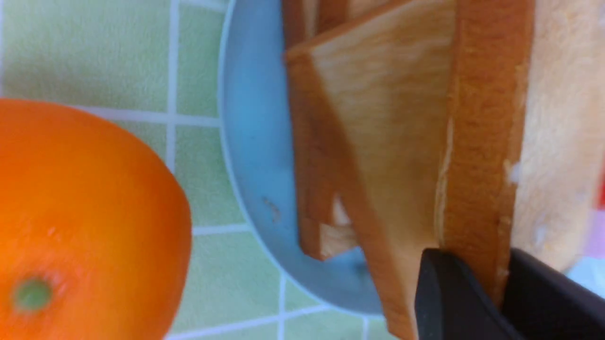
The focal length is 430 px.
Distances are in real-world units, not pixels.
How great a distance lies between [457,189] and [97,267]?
8.2 cm

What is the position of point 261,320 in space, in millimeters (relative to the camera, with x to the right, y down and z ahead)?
(-20, 65, 190)

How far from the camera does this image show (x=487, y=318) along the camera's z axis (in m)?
0.085

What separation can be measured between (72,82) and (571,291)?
5.84 inches

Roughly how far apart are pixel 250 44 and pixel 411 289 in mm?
104

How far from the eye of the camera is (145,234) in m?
0.099

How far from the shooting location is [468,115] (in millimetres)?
95

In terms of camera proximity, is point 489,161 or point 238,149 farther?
point 238,149

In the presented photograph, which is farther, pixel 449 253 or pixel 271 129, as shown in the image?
pixel 271 129

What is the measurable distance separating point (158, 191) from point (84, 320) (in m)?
0.032

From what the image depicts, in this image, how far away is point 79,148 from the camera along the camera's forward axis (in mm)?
92

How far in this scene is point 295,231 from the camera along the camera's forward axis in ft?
0.589

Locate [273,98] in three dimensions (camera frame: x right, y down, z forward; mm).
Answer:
(-12, -30, 168)

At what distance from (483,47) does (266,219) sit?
0.348 feet

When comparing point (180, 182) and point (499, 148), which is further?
point (180, 182)

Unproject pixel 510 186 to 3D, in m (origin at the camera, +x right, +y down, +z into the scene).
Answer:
(0.044, 0.002, 0.093)

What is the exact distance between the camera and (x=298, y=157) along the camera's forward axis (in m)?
0.170

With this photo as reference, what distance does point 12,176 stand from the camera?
0.274ft

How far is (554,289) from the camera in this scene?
0.302ft

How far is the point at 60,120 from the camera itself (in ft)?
0.310

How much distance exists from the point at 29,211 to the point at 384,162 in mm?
93
